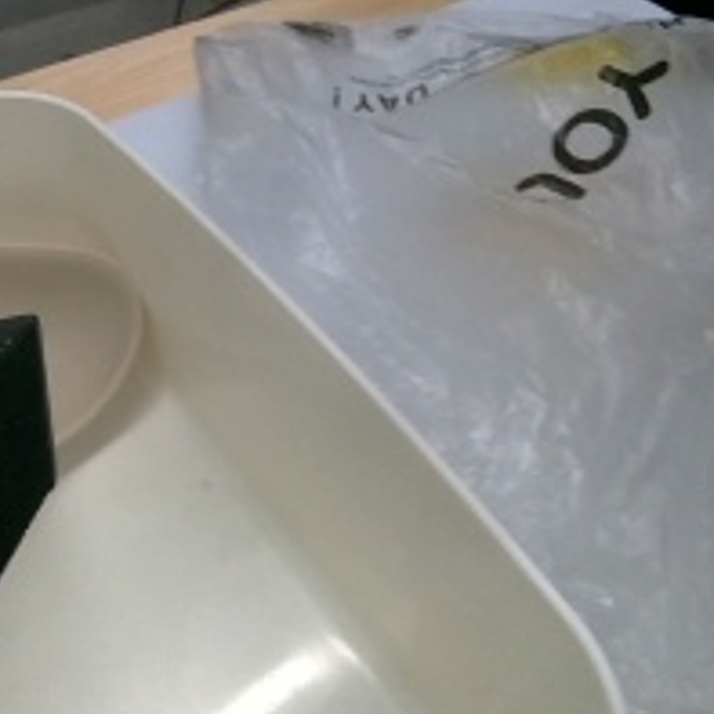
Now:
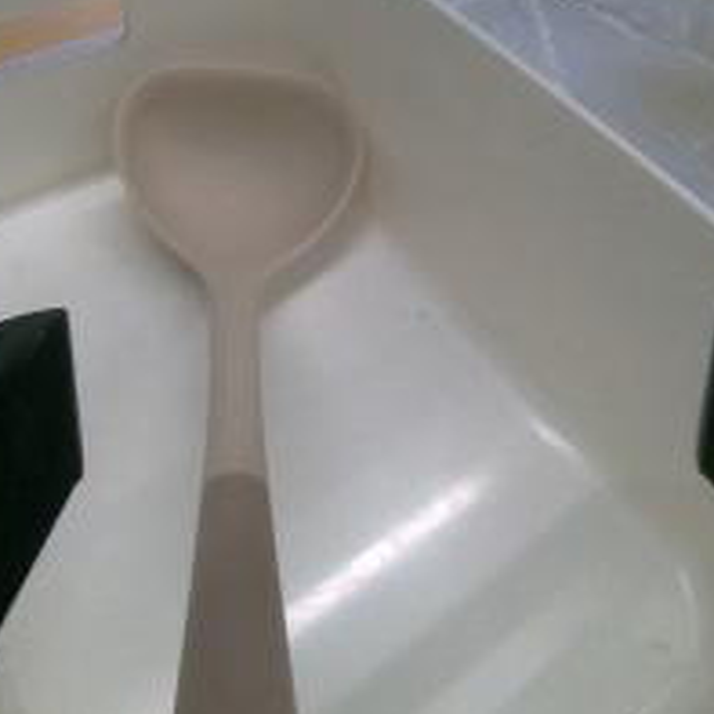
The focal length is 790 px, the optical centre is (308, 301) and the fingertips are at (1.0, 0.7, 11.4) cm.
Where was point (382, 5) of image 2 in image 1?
[129, 190]
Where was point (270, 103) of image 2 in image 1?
[47, 279]
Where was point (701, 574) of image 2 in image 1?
out of view
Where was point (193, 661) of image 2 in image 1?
out of view
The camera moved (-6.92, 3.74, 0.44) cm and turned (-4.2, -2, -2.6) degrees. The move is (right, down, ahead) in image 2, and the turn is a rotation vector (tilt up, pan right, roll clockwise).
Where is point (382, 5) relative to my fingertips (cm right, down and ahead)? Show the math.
Same point in image 1: (129, 190)
Lens distortion: small
With the camera's turn undone = (129, 190) rotated by (4.2, 2, 2.6) degrees = (162, 124)
Parallax in x = 162 − 382 = -220 px
Pixels from centre = 162 − 308 = -146 px
Depth = (focal length × move right − pixels from centre × move ahead) / parallax = (790 × (-6.92) − (-146) × 0.44) / (-220) = (-5466.8 − (-64.24)) / (-220) = -5402.56 / (-220) = 24.6 cm
Right of the camera = (x − centre x) × depth / focal length = (382 − 308) × 24.6 / 790 = 2.3 cm
Down from the camera = (y − centre y) × depth / focal length = (5 − 301) × 24.6 / 790 = -9.2 cm
Offset = (right, down, depth) − fingertips = (2.3, -9.2, 24.6) − (1.0, 0.7, 11.4) = (1.3, -9.9, 13.2) cm
Between the fingers? no
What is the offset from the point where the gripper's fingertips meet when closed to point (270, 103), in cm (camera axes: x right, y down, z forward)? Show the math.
Same point in image 1: (47, 279)
Lens distortion: small
With the camera's turn undone = (47, 279) rotated by (4.2, 2, 2.6) degrees = (79, 210)
Parallax in x = 79 − 270 = -191 px
Pixels from centre = 79 − 308 = -229 px
Depth = (focal length × move right − pixels from centre × move ahead) / parallax = (790 × (-6.92) − (-229) × 0.44) / (-191) = (-5466.8 − (-100.76)) / (-191) = -5366.04 / (-191) = 28.1 cm
Right of the camera = (x − centre x) × depth / focal length = (270 − 308) × 28.1 / 790 = -1.4 cm
Down from the camera = (y − centre y) × depth / focal length = (103 − 301) × 28.1 / 790 = -7.0 cm
Offset = (right, down, depth) − fingertips = (-1.4, -7.0, 28.1) − (1.0, 0.7, 11.4) = (-2.4, -7.7, 16.7) cm
Between the fingers? no
